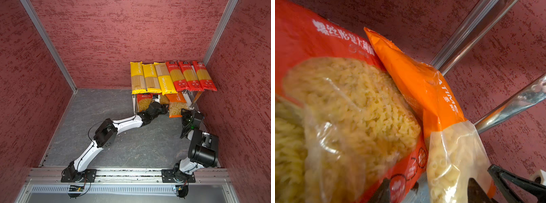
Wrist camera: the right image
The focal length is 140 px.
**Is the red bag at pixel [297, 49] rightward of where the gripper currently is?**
Nope

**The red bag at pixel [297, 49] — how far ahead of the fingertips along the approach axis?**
4.8cm

